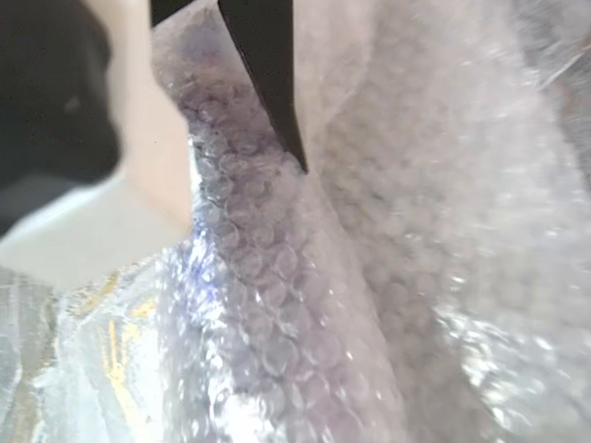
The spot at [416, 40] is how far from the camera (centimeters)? 22.3
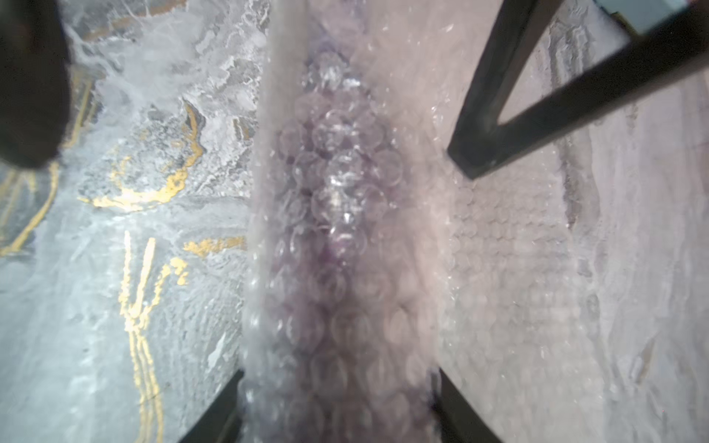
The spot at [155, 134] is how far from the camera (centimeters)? 10.3
